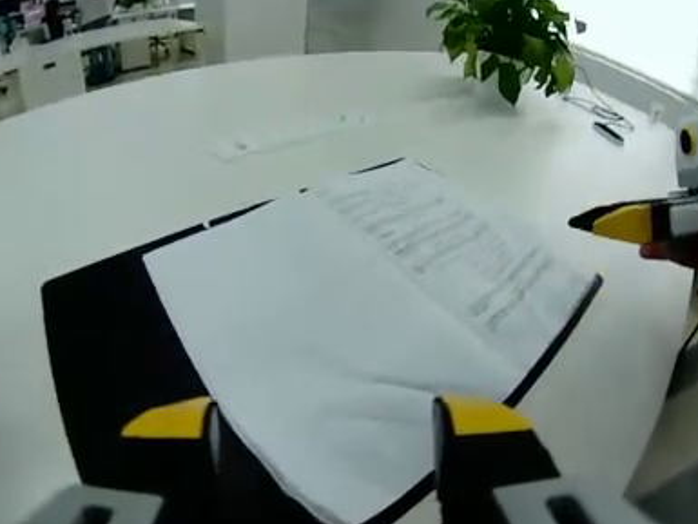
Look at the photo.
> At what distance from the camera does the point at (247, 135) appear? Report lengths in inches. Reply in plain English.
It's 22.1 inches away.
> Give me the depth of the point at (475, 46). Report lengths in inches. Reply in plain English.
29.3 inches from the camera.
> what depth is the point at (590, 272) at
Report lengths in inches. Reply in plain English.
14.0 inches from the camera.
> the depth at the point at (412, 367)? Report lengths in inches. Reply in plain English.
About 10.4 inches.
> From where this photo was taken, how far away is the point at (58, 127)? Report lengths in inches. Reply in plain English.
Estimated at 22.3 inches.
